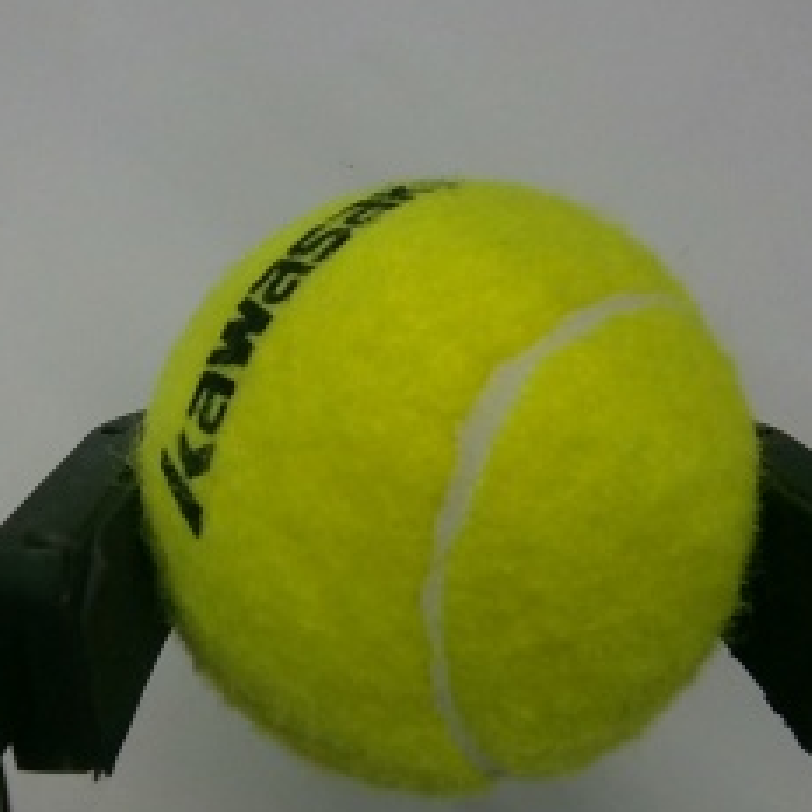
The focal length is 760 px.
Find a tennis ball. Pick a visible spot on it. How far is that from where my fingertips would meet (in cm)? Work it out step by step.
Where the fingertips would meet: pixel (426, 456), depth ~ 11.2 cm
Tennis ball: pixel (446, 456), depth ~ 6.1 cm
Ahead = object depth - fingertip depth = 6.1 - 11.2 = -5.1 cm
Right of the fingertips ~ -0.2 cm
Down from the fingertips ~ -0.3 cm
Total distance = sqrt(ahead**2 + right**2 + down**2) = sqrt((-5.1)**2 + (-0.2)**2 + (-0.3)**2) = 5.1 cm
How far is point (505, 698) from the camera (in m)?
0.065
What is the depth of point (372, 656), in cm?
6.5
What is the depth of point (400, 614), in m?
0.063
